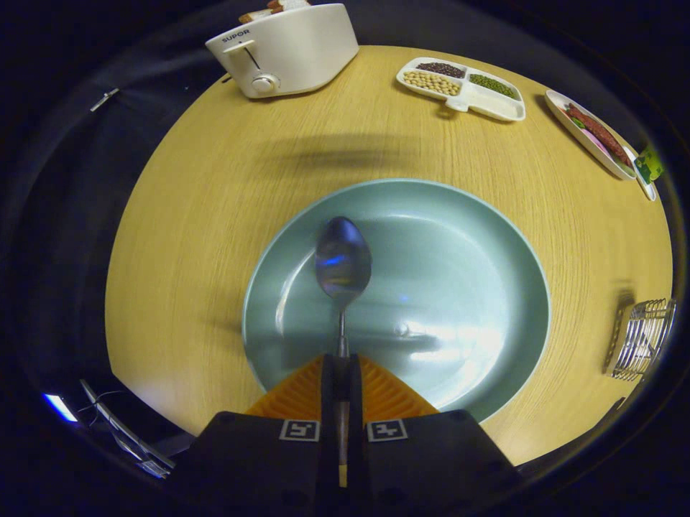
Calculate the distance from the surface at x=258, y=227 to the pale blue-green round plate at pixel x=475, y=244. Answer: 0.175 m
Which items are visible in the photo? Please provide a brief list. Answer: Toaster, spoon, large plate, divided dish of beans, oval dish of food, metal wire rack
The pale blue-green round plate at pixel x=475, y=244 — depth? Answer: 0.150 m
Can you tell me which is farther away, the surface at x=161, y=235 or the surface at x=525, y=365? Answer: the surface at x=161, y=235
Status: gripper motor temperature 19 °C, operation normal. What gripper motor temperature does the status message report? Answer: The reported gripper motor temperature is 19 °C.
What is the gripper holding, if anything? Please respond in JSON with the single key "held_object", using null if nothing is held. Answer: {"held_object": "spoon"}
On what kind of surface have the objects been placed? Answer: A light wood-grain tabletop
